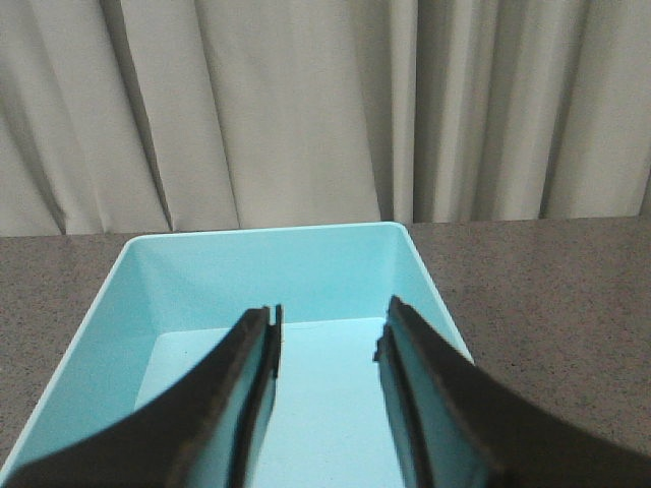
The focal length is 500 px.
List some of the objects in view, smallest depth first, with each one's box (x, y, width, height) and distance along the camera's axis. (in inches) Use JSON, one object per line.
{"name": "light blue plastic bin", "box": [0, 223, 470, 265], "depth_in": 17.9}
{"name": "beige curtain", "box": [0, 0, 651, 235], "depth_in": 23.0}

